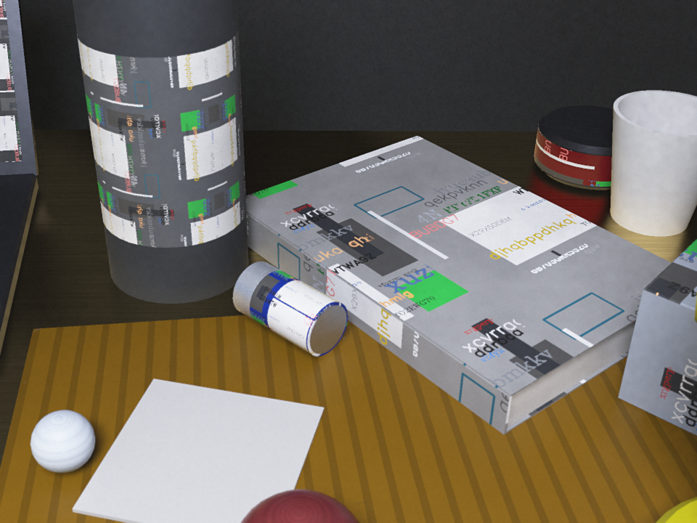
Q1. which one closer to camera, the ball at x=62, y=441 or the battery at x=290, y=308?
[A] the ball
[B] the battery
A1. [A] the ball

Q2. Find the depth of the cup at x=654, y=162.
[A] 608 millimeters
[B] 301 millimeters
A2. [A] 608 millimeters

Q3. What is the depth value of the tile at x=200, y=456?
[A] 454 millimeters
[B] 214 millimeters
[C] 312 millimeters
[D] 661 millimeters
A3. [A] 454 millimeters

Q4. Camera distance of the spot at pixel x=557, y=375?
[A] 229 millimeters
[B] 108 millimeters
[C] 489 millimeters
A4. [C] 489 millimeters

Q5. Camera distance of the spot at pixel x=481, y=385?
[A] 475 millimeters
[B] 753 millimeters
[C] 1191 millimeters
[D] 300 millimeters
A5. [A] 475 millimeters

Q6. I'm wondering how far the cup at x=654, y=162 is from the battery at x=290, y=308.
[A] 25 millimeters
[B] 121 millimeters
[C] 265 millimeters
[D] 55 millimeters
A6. [C] 265 millimeters

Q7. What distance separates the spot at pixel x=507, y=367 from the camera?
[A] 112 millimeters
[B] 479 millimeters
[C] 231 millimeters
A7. [B] 479 millimeters

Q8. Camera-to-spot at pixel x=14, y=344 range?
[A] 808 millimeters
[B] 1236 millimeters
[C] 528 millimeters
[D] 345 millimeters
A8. [C] 528 millimeters

